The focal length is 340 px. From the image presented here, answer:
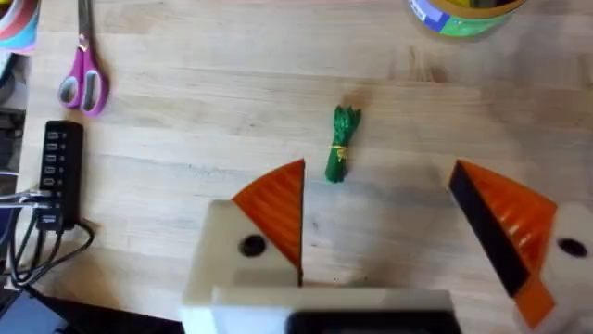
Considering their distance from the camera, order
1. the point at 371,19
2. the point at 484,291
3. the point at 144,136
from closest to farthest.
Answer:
the point at 484,291 → the point at 371,19 → the point at 144,136

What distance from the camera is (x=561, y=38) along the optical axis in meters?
0.427

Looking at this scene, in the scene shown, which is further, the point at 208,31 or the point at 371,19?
the point at 208,31

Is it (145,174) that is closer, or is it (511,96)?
(511,96)

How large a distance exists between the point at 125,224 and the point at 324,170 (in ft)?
1.001

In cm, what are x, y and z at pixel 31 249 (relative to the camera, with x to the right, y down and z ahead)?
(-40.3, 12.1, 51.9)

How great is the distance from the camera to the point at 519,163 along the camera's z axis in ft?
1.372

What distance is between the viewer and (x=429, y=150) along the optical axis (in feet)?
1.437

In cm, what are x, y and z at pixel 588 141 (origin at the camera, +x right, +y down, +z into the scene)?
(35.7, -3.5, 40.8)

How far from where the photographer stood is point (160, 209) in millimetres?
493

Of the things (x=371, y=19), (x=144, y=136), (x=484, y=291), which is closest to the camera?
(x=484, y=291)

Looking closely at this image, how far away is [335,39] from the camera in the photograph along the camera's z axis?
475 millimetres

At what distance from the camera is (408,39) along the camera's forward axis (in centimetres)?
45.8

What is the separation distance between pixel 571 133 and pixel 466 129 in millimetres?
120

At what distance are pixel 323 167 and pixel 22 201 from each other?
0.450 m

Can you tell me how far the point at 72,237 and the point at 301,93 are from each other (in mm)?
406

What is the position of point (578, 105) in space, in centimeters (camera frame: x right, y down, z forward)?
(35.0, -8.0, 41.5)

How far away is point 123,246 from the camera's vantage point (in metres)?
0.497

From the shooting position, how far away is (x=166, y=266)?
482 mm

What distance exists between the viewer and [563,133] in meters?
0.414

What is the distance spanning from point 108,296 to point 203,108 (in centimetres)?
30.8

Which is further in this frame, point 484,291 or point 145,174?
point 145,174

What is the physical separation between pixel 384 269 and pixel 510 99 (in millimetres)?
269
